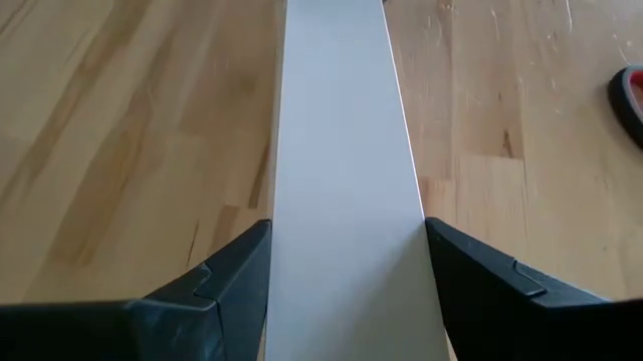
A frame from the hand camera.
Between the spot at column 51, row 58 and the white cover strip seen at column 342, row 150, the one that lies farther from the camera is the spot at column 51, row 58.
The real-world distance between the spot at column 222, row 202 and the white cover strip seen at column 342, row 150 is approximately 4 inches.
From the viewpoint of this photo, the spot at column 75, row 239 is 7 inches away.
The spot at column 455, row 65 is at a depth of 9 inches.
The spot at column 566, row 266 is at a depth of 7 inches.
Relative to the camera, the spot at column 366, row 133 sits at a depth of 5 inches.
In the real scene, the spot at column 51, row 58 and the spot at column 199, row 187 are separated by 6 inches, point to point.
